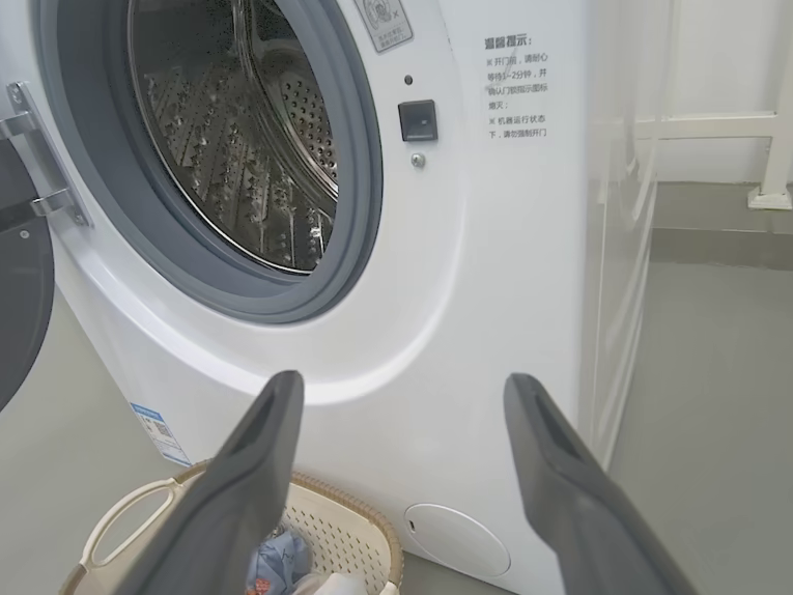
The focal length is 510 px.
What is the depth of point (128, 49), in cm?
47.0
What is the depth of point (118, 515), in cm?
51.2
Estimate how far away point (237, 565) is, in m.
0.074
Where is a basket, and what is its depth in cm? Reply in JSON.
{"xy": [349, 534], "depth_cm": 51.1}
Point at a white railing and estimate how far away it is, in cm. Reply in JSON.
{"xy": [783, 124], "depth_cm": 90.7}
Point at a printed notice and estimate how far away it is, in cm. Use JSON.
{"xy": [515, 104], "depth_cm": 24.6}
